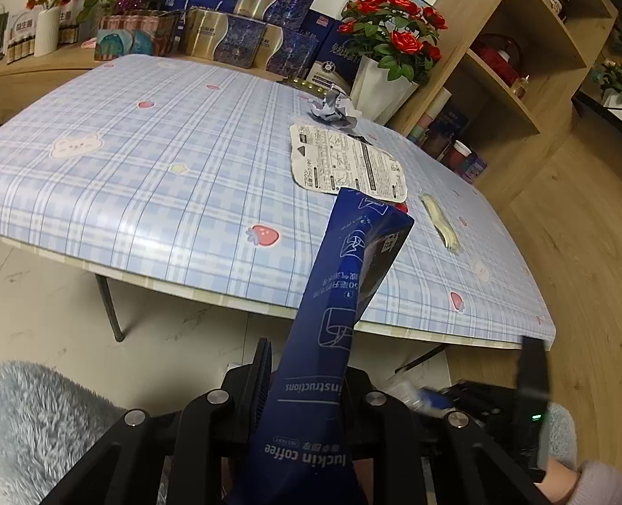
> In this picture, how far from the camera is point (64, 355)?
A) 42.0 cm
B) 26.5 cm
A
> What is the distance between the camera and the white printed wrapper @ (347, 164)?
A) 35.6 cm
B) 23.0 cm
A
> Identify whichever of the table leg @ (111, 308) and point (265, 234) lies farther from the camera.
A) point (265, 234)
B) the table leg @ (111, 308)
B
